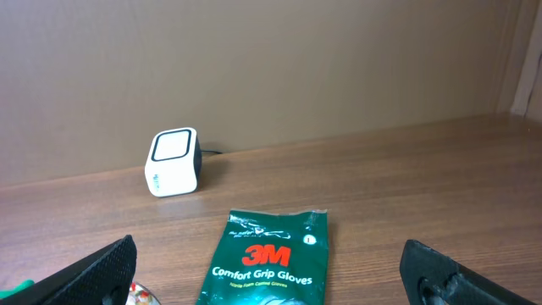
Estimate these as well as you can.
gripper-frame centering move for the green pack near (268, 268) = 1 mm left, then 168 mm down.
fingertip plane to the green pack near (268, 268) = 147 mm.
